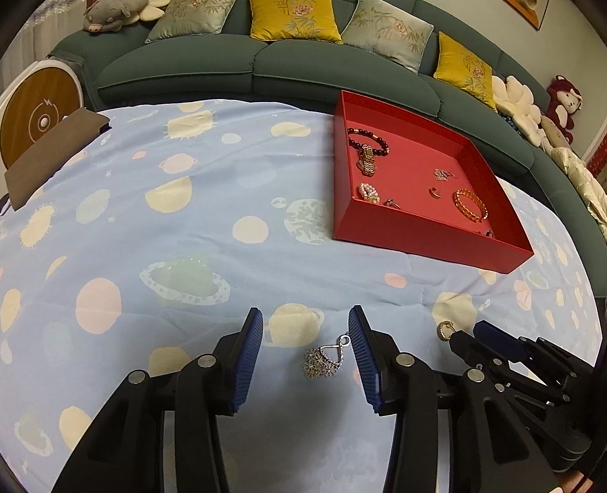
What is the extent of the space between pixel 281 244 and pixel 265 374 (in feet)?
0.33

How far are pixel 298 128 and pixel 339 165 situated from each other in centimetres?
11.3

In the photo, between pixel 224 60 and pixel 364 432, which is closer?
pixel 364 432

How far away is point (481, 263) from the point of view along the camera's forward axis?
0.21 meters

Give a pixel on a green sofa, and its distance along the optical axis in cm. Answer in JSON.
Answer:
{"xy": [266, 64], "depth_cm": 65.2}

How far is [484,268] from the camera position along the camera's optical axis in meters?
0.22

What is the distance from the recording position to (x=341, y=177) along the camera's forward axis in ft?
0.69

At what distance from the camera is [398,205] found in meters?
0.24

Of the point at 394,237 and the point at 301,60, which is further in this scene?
the point at 301,60

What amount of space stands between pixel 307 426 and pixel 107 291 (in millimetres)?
173

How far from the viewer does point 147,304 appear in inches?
5.72

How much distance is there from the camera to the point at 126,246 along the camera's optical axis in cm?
16.5

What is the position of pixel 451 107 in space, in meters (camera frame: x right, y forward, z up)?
(0.586, 0.731, 0.562)

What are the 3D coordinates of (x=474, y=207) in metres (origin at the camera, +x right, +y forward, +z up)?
(0.244, 0.285, 0.057)

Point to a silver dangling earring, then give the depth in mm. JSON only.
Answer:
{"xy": [325, 358], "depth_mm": 151}

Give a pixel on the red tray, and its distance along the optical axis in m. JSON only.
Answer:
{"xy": [424, 241], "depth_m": 0.196}

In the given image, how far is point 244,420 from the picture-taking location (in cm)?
11.8

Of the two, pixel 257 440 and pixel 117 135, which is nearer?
pixel 257 440

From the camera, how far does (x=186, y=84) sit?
0.66 metres

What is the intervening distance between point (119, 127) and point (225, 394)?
1.261ft
